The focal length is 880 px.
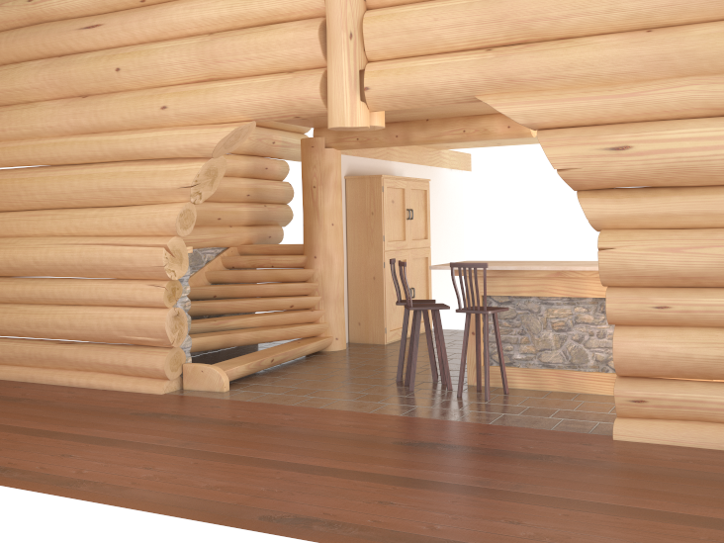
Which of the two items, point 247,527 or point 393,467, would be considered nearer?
point 247,527

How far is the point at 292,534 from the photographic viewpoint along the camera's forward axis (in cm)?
492

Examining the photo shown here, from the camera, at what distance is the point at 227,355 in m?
11.7

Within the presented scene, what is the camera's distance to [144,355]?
916 cm

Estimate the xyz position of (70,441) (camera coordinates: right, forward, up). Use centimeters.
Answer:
(-236, 706, -138)

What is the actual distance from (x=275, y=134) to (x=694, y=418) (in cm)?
796

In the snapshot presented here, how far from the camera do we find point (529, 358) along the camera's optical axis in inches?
358

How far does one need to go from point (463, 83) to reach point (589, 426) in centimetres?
305

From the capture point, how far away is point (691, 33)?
6670 millimetres

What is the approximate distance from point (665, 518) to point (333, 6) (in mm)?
5046

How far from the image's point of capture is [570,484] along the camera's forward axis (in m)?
5.84

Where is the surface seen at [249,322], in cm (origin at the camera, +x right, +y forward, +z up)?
(-142, 1105, -65)

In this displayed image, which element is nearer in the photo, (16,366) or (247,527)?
(247,527)

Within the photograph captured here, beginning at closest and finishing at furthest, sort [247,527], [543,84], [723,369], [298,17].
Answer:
[247,527], [723,369], [543,84], [298,17]

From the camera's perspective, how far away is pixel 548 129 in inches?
289

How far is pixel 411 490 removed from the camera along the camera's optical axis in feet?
18.8

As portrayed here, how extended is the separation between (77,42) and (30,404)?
3934mm

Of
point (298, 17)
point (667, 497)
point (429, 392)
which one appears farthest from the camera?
point (429, 392)

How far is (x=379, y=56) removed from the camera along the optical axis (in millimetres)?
7887

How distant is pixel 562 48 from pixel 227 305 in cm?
573

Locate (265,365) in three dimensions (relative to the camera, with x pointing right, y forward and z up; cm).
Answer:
(-112, 1015, -108)

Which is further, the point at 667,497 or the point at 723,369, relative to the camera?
the point at 723,369

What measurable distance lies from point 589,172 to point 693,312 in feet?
4.29
